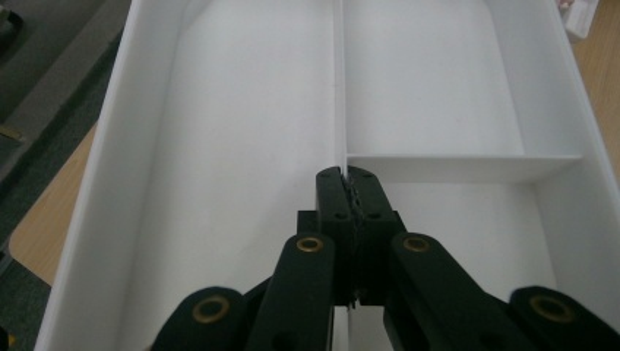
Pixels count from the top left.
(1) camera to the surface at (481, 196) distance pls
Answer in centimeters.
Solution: 17.7
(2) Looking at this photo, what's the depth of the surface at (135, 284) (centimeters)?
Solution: 16.4
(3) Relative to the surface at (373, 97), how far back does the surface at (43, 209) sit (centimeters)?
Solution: 19.4
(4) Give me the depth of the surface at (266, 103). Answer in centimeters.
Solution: 20.3
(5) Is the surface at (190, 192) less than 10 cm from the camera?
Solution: No.
